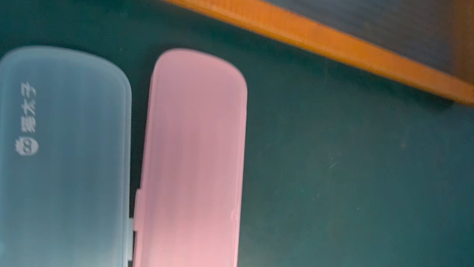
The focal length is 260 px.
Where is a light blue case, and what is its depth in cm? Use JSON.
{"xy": [57, 236], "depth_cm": 15.4}
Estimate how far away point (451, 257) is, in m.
0.321
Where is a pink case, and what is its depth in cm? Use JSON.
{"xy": [187, 205], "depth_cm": 18.0}
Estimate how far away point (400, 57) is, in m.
0.263
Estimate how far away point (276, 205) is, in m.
0.224
